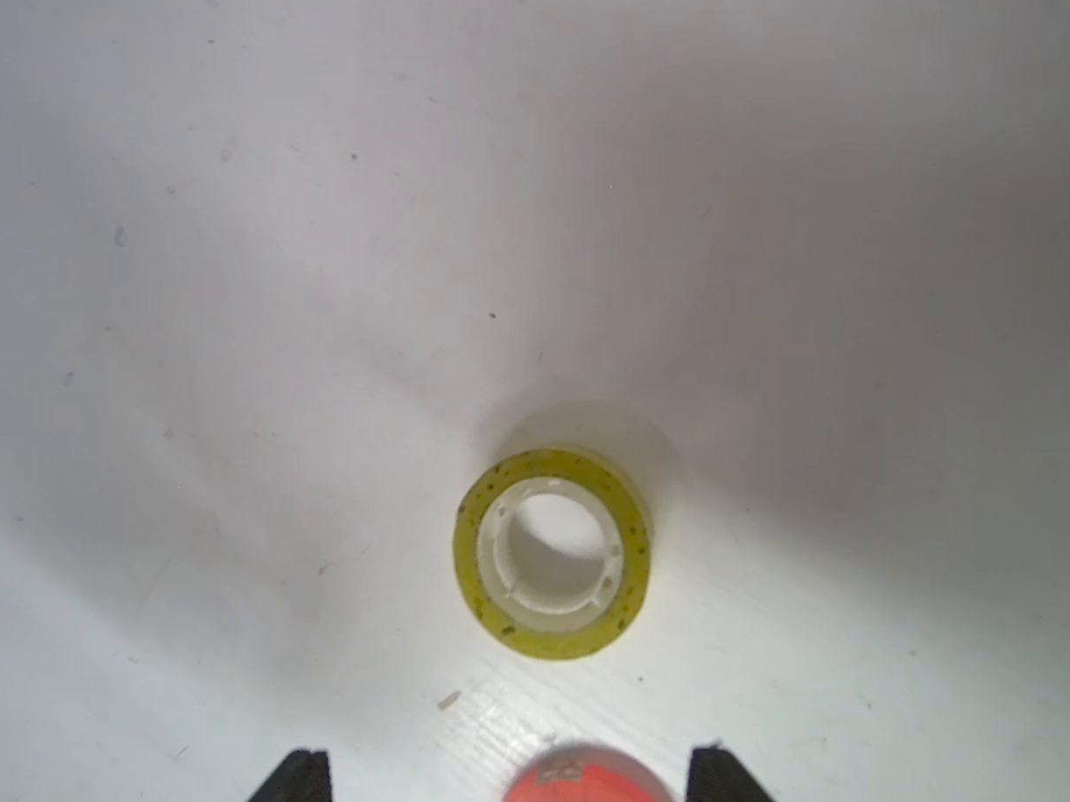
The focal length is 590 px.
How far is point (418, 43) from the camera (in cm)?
15.6
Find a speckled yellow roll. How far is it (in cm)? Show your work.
Position in the image: (556, 472)
Endpoints: (454, 553), (650, 553)
Size in pixels = 650 - 454 = 196 px
Real size ≈ 4.7 cm
Depth = focal length · real size / size in pixels = 590 · 4.7 / 196 = 14.1 cm
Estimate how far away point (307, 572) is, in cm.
17.5
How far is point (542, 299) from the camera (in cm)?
15.2
